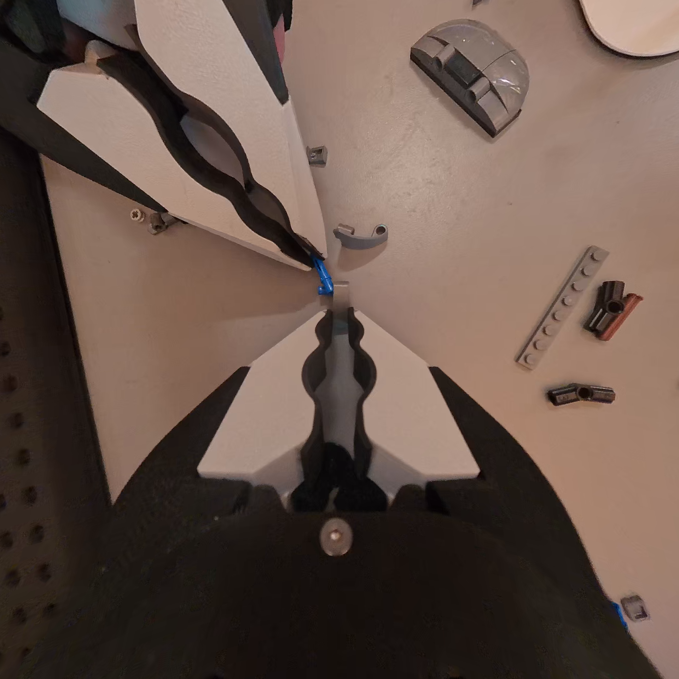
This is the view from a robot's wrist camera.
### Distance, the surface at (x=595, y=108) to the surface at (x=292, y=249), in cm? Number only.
16.2

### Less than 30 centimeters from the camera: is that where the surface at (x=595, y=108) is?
yep

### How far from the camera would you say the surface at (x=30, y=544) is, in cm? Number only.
16.3

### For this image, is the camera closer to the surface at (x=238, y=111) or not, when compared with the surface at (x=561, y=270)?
yep

